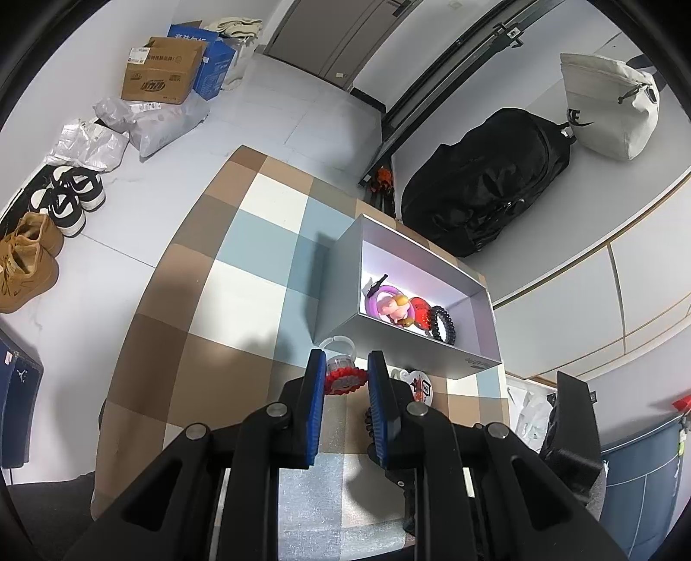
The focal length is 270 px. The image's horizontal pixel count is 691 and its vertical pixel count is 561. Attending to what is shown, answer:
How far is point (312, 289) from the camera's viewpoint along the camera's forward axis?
0.745 feet

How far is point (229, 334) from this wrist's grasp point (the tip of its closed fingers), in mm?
88

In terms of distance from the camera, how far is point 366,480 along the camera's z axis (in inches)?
6.63

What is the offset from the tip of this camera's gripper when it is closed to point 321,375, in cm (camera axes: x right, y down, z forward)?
(-0.8, -0.5, -3.6)

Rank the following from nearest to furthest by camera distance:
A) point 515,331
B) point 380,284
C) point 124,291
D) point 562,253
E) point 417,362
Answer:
point 417,362 < point 380,284 < point 562,253 < point 124,291 < point 515,331

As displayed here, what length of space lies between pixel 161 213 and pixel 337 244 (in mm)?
635

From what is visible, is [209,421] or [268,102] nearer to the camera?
[209,421]

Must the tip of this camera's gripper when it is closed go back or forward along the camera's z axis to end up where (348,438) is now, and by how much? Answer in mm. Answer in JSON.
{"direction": "forward", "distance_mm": 49}

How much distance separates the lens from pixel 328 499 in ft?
0.48

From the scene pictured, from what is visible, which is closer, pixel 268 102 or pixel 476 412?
pixel 476 412

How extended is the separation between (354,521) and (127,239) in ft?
2.42

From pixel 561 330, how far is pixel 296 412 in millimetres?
842

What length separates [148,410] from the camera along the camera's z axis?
0.380ft

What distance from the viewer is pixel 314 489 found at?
0.15m

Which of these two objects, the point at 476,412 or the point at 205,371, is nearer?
the point at 205,371

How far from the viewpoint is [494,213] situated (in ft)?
1.53

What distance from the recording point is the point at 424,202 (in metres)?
0.57

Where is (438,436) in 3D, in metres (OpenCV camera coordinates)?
(0.026, 0.039, 0.062)

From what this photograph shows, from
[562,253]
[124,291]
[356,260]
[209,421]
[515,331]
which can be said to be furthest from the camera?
[515,331]

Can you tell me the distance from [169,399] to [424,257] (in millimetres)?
242

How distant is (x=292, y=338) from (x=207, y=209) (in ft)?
0.44

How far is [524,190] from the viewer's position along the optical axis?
0.40 metres

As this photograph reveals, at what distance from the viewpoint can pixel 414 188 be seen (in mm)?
629

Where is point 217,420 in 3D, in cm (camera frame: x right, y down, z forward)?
(-7.9, 7.8, 13.9)

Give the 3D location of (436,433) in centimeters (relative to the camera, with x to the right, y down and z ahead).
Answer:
(2.5, 3.8, 6.4)

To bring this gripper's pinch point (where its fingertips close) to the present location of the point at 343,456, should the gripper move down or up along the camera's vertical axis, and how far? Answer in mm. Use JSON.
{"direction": "down", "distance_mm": 84}

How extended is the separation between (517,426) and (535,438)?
15.7cm
